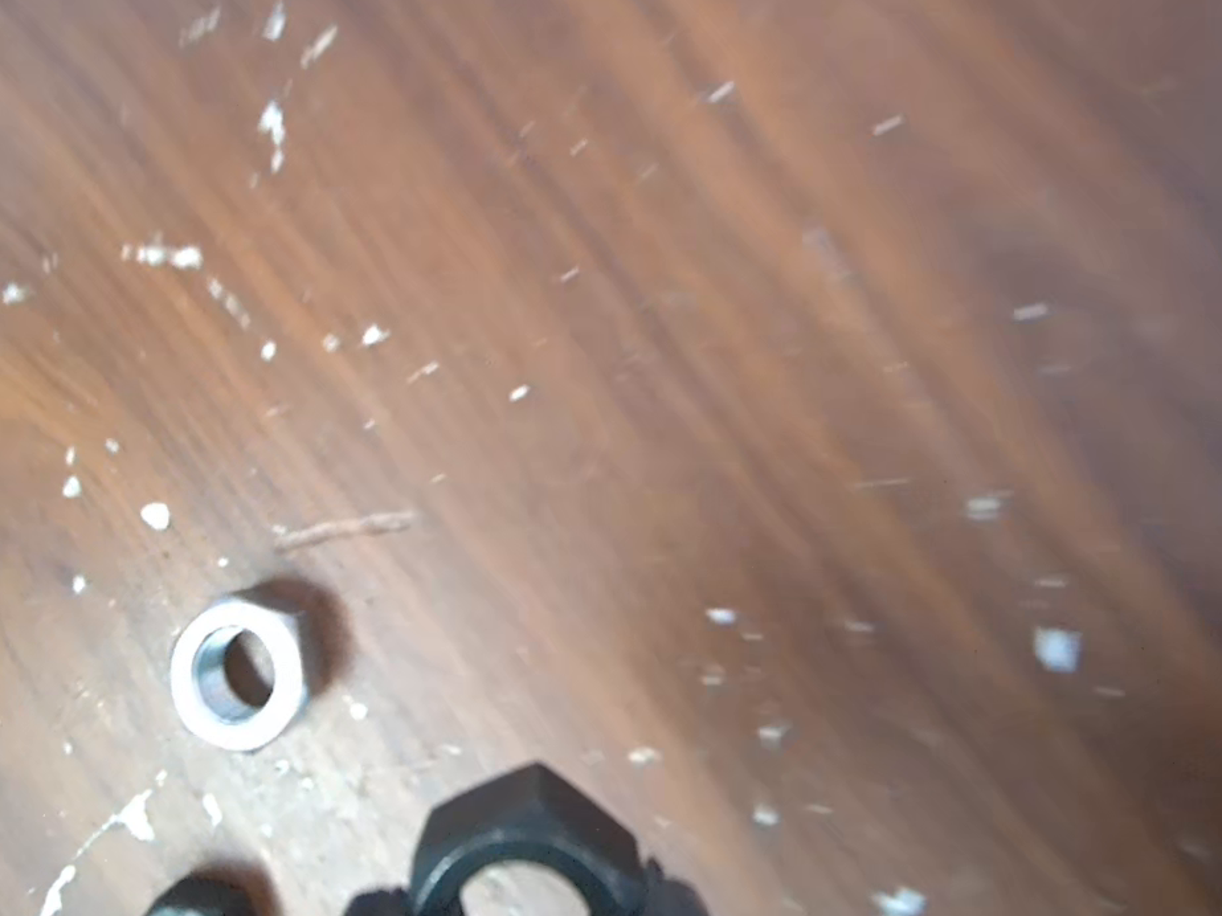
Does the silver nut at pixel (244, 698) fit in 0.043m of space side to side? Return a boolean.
true
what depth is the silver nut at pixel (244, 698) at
roughly 173mm
